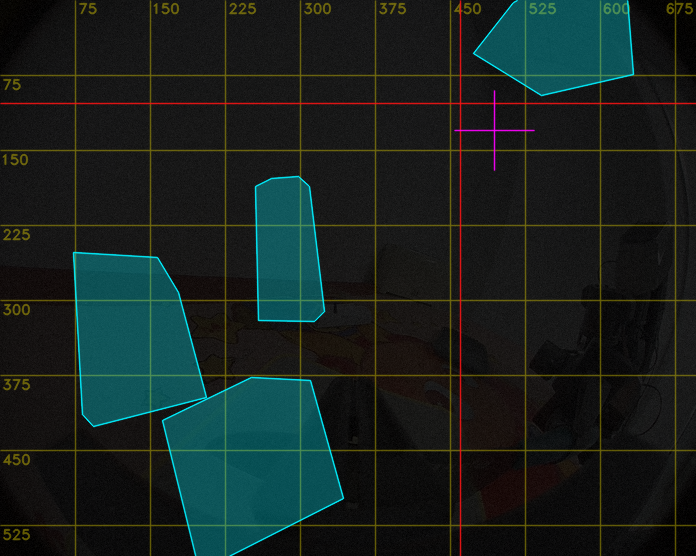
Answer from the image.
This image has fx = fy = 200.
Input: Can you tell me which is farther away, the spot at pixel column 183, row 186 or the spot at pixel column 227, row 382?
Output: the spot at pixel column 183, row 186
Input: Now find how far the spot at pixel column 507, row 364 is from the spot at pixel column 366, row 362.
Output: roughly 34.5 cm
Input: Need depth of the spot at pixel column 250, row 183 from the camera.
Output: roughly 31.1 cm
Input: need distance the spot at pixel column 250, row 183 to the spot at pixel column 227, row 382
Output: roughly 31.9 cm
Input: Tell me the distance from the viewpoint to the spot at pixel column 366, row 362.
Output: roughly 22.9 cm
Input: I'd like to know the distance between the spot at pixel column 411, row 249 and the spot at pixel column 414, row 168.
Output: roughly 31.7 cm
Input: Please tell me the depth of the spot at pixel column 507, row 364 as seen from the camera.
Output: roughly 32.8 cm
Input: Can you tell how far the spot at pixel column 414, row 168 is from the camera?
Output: roughly 63.7 cm
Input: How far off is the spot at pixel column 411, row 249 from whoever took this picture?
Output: roughly 59.1 cm
